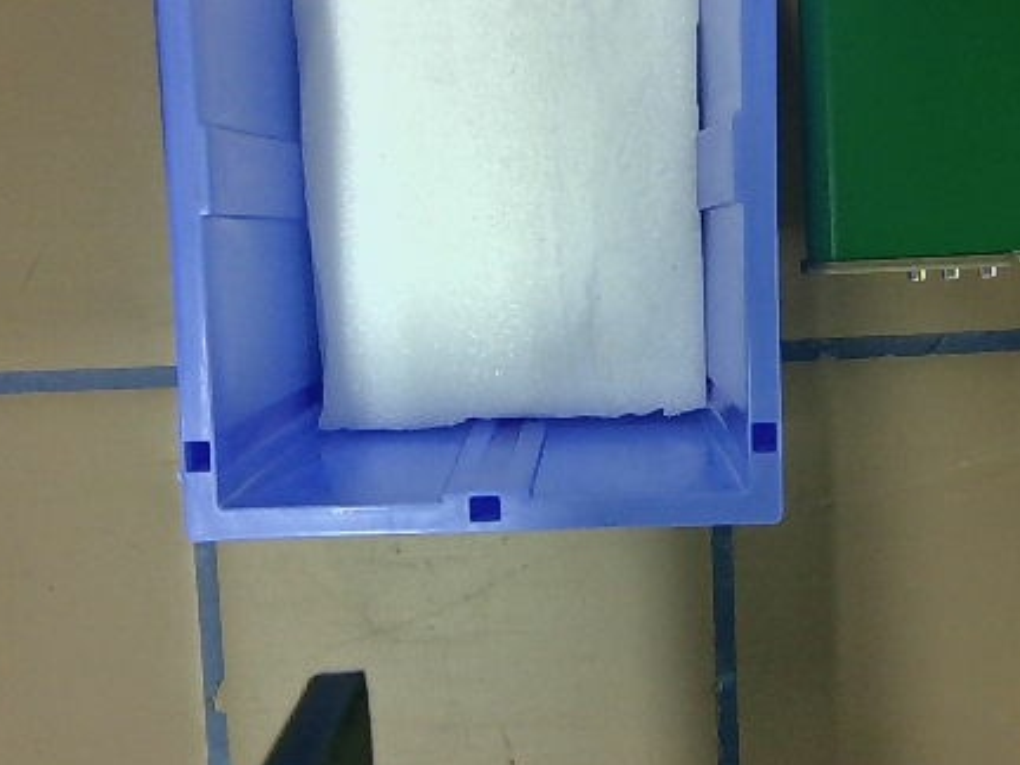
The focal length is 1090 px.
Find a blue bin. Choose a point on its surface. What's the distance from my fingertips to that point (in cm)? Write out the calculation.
Where the fingertips would meet: pixel (695, 696), depth ≈ 16.0 cm
Blue bin: pixel (265, 475), depth ≈ 40.6 cm
Forward = object depth - fingertip depth = 40.6 - 16.0 = 24.6 cm
Right of the fingertips ≈ -14.0 cm
Down from the fingertips ≈ 0.6 cm
Straight-line distance = sqrt(forward^2 + right^2 + down^2) = sqrt(24.6^2 + (-14.0)^2 + 0.6^2) = 28.3 cm
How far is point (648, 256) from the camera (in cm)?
47.2
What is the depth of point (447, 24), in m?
0.46
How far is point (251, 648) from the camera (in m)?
0.51
